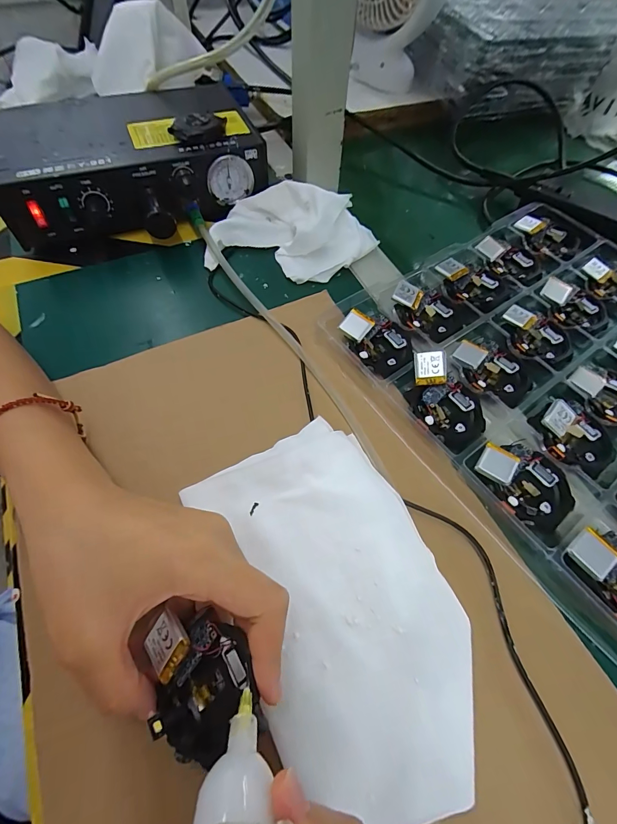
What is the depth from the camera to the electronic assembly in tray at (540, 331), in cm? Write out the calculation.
Edge pixels: (503, 313), (566, 360)
Actual size parallel to the image plane ~ 6.5 cm
Size in pixels = sqrt((566 - 503)**2 + (360 - 313)**2) = 79 px
Focal length ~ 360 px
Depth = focal length * actual size / size in pixels = 360 * 6.5 / 79 = 29.6 cm
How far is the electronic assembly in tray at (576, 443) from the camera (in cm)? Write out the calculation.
Edge pixels: (542, 408), (605, 468)
Actual size parallel to the image plane ~ 5.9 cm
Size in pixels = sqrt((605 - 542)**2 + (468 - 408)**2) = 87 px
Depth = focal length * actual size / size in pixels = 360 * 5.9 / 87 = 24.4 cm
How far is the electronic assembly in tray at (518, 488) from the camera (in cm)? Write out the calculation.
Edge pixels: (487, 442), (565, 519)
Actual size parallel to the image plane ~ 7.0 cm
Size in pixels = sqrt((565 - 487)**2 + (519 - 442)**2) = 110 px
Depth = focal length * actual size / size in pixels = 360 * 7.0 / 110 = 22.9 cm
